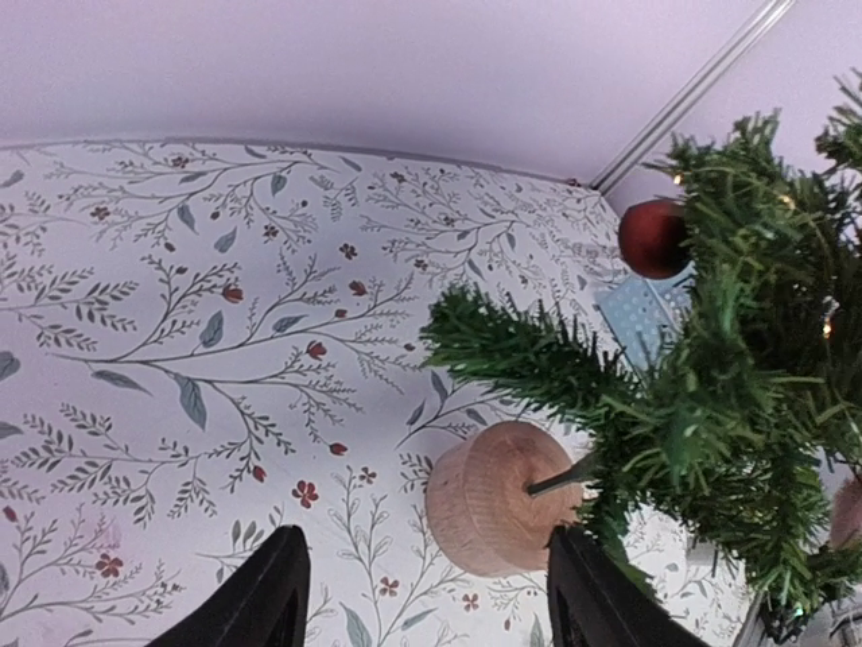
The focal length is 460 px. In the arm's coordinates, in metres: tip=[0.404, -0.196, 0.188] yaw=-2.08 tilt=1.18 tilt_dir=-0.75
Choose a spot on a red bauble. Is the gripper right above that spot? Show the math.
Red bauble: at (653, 235)
Where the gripper would land: (264, 586)
Offset right in the picture ≈ 0.135 m
Offset up in the picture ≈ 0.164 m
Picture right, in the arm's axes = (cos(yaw), sin(yaw)) = (cos(-2.08), sin(-2.08)) = (-0.487, -0.873)
Picture up, in the arm's axes = (-sin(yaw), cos(yaw)) = (0.873, -0.487)
Move = offset right × picture right + offset up × picture up = 0.135 × (-0.487, -0.873) + 0.164 × (0.873, -0.487) = (0.077, -0.198) m
New position = tip + move = (0.404, -0.196) + (0.077, -0.198) = (0.481, -0.394) m
Length of the move = √(0.077² + (-0.198)²) = 0.212 m
Lined up (within 0.02 m)? 0.212 ≥ 0.02, so no
